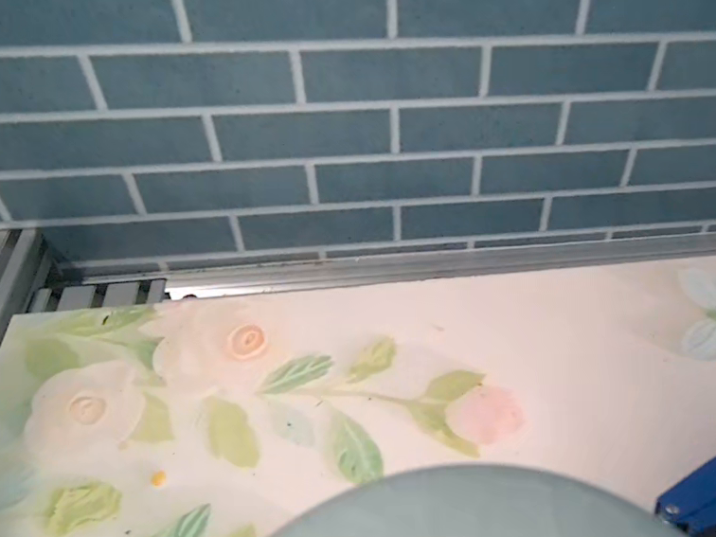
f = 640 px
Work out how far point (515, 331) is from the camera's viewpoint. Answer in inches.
That's 16.8 in.

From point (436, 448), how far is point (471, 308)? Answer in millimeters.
Roughly 110 mm.

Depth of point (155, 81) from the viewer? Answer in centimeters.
I'd say 44.2 cm.

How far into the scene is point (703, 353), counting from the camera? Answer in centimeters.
Its depth is about 40.5 cm.

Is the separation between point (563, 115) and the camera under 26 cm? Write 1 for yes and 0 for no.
0

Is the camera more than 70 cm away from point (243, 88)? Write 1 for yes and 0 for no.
0

